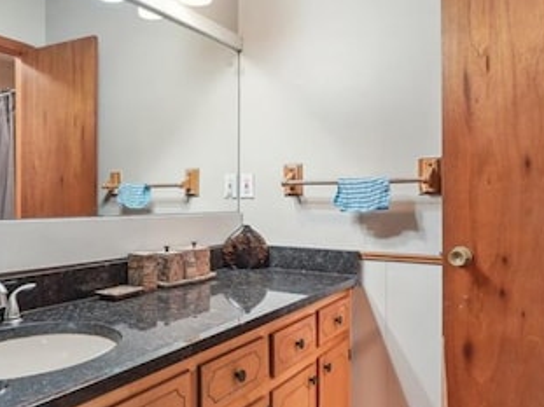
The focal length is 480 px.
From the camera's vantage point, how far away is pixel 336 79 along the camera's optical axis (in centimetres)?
203

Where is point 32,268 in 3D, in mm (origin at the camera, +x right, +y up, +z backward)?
(-685, -185, -1284)

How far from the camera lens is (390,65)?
1938mm

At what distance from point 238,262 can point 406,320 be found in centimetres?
68

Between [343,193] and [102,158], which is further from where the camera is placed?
[343,193]

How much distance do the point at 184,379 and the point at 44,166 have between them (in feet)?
2.59

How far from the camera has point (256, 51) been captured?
2.21m

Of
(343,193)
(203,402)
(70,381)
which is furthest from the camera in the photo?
(343,193)

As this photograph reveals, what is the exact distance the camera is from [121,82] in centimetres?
170

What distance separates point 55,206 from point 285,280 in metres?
0.87

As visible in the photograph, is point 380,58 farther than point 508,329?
Yes

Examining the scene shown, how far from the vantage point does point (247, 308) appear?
135 cm

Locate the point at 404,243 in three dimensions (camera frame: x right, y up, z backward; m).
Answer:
(0.49, -0.15, -1.92)

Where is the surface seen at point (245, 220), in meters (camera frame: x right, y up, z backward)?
(-0.13, -0.08, -2.24)

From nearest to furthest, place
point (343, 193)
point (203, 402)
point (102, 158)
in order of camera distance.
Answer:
1. point (203, 402)
2. point (102, 158)
3. point (343, 193)

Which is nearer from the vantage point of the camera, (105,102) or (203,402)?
(203,402)

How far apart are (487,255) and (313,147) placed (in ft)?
2.56

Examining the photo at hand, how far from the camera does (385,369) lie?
6.40 ft

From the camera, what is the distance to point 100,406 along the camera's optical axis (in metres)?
0.80

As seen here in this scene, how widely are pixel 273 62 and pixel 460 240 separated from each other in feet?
3.56

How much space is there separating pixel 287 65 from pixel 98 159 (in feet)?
3.19

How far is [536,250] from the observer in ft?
5.21

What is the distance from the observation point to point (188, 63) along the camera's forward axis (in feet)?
6.61
